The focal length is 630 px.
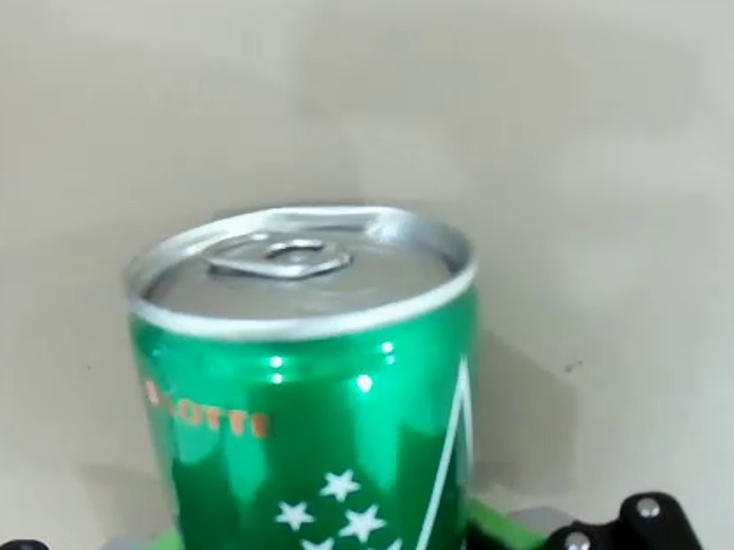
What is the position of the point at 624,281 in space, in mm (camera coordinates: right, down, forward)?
(53, 1, 122)

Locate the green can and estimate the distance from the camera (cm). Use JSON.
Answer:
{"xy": [305, 426], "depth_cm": 8.5}

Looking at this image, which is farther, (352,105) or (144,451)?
(144,451)

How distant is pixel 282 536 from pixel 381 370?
0.03m

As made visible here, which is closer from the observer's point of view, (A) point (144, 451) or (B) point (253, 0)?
(B) point (253, 0)

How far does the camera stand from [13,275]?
0.409ft

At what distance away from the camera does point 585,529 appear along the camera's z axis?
10.8 cm

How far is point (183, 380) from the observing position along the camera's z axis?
0.286 ft

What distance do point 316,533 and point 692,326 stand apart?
0.09m

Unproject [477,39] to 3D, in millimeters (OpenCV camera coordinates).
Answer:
(20, -43, 109)

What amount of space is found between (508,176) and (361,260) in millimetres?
33

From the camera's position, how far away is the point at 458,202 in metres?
0.12

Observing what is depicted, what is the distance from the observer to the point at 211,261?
112 mm

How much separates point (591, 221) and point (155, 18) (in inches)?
3.66

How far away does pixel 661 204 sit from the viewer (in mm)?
117

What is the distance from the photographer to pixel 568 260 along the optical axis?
4.78 inches

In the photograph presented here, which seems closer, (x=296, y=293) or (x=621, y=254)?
(x=296, y=293)

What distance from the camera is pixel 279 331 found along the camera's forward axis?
0.270 ft
